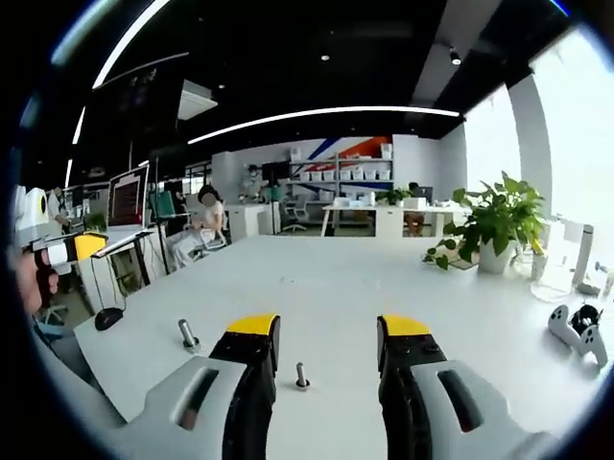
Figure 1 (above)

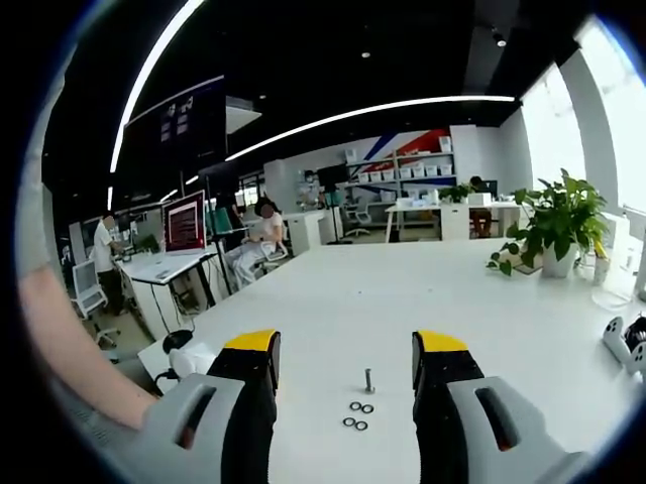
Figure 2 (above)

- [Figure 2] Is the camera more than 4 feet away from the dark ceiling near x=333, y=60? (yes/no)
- Yes
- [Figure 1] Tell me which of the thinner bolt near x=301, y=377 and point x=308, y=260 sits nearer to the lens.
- The thinner bolt near x=301, y=377
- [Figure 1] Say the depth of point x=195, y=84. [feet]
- 6.8 feet
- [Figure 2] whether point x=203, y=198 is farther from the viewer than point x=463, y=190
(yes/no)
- No
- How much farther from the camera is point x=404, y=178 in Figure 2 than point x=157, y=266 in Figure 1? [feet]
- 13.2 feet
